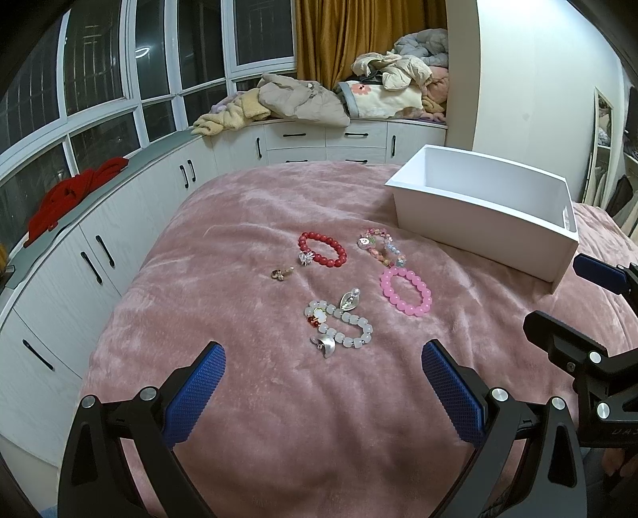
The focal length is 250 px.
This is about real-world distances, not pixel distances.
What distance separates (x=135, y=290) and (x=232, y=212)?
0.705 ft

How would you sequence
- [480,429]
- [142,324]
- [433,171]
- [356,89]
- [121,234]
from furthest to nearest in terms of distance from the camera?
[356,89]
[121,234]
[433,171]
[142,324]
[480,429]

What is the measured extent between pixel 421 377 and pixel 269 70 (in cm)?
206.7

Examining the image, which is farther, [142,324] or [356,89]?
[356,89]

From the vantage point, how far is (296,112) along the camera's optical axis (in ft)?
3.531

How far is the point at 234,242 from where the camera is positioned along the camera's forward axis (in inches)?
13.76

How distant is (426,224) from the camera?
34.9cm

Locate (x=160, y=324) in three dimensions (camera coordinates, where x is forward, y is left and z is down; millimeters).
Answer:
(251, 198, 62)

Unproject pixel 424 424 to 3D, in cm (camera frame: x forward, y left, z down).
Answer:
(17.5, -9.3, 13.4)

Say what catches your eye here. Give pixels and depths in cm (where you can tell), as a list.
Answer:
- wall (530, 87)
- multicolour charm bracelet (381, 245)
- white open bin (484, 207): 24.7 cm
- window ledge (145, 157)
- red garment (76, 191)
- red bead bracelet (322, 249)

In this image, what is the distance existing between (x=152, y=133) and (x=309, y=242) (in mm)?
1958

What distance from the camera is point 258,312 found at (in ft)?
0.877

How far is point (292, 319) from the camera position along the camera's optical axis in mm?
263

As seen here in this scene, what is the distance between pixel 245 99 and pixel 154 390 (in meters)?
1.532

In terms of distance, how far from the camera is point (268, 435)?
0.175 meters

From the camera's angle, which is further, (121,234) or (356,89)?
(356,89)

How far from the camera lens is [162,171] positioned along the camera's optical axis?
0.853 metres

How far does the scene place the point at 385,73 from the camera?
96.0 centimetres
